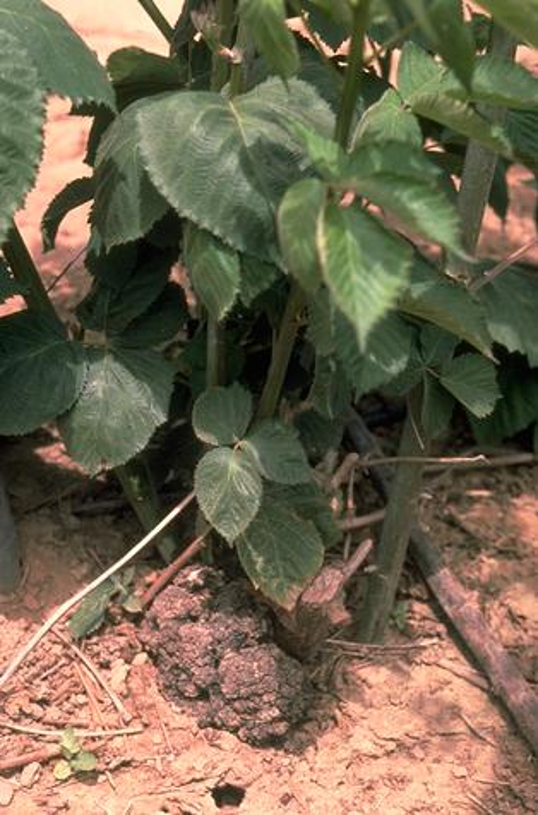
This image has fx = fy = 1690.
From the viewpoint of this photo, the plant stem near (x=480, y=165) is 81.8 centimetres away.
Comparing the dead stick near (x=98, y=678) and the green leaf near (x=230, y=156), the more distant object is the dead stick.
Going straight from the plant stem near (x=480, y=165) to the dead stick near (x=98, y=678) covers 34.5 centimetres.
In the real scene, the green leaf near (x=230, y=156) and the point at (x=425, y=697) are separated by 34.7 centimetres, point to point.
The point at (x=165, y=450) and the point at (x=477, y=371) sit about 19.7 centimetres from each other.
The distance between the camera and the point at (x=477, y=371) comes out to 87.4 centimetres.
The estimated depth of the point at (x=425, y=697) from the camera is 93.9 centimetres.
